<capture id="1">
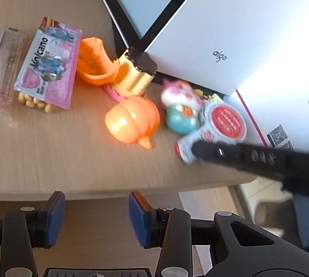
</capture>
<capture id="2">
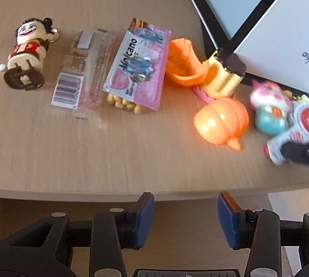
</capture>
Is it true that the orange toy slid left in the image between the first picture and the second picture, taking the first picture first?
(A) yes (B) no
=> (B)
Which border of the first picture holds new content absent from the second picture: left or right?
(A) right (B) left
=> (A)
